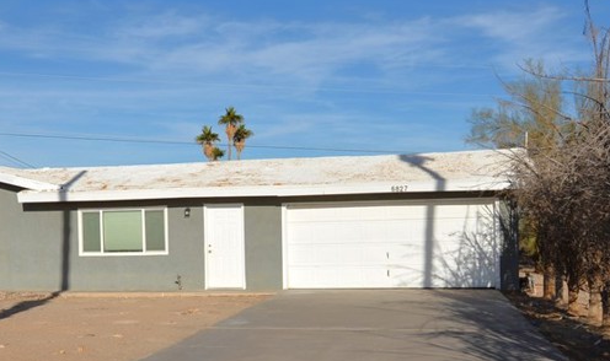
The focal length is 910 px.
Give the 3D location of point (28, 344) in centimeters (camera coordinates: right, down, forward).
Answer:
(-400, 238, 1311)

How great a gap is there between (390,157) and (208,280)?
20.8ft

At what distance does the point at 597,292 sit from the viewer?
712 inches

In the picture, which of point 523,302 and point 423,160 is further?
point 423,160

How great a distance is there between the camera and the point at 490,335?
13.3 m

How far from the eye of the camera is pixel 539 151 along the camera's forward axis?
16.4 meters

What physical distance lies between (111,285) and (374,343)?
1105 cm

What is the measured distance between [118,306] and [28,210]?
5.12m

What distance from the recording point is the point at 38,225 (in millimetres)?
22534

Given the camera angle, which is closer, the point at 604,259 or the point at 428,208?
the point at 604,259

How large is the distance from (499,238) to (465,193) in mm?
1283

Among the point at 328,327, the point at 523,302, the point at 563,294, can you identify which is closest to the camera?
the point at 328,327

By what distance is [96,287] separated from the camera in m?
22.2

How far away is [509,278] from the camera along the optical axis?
2071 cm

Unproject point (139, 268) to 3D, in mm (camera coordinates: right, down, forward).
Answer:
(-4009, 2131, 21997)

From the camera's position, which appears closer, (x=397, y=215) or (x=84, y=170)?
(x=397, y=215)

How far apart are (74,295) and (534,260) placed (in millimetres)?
13583

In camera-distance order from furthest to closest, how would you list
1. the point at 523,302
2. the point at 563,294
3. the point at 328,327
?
the point at 563,294 → the point at 523,302 → the point at 328,327

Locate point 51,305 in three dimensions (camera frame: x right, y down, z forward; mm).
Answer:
(-5435, 2672, 19364)

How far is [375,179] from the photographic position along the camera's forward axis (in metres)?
21.6

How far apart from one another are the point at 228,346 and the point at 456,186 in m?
9.27

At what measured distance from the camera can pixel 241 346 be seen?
12.4 meters

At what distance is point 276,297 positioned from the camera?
19180 mm
